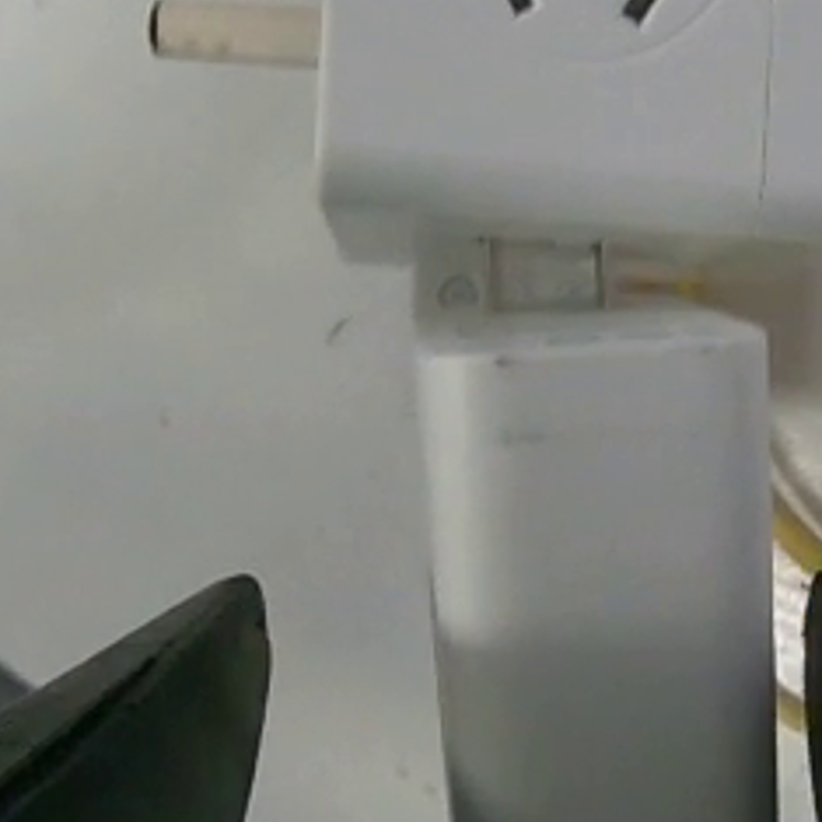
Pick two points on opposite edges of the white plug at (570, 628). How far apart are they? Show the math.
Actual size ~ 3.2 cm
Edges: (435, 636), (766, 618)
Size in the image = sqrt((766 - 435)**2 + (636 - 618)**2) = 331 px
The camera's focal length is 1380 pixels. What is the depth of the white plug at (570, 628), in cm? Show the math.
Depth = focal length * actual size / size in the image = 1380 * 3.2 / 331 = 13.3 cm
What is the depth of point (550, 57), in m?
0.12
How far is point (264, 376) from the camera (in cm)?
29.7
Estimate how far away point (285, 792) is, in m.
0.29
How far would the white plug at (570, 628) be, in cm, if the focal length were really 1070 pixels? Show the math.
Depth = focal length * actual size / size in the image = 1070 * 3.2 / 331 = 10.3 cm
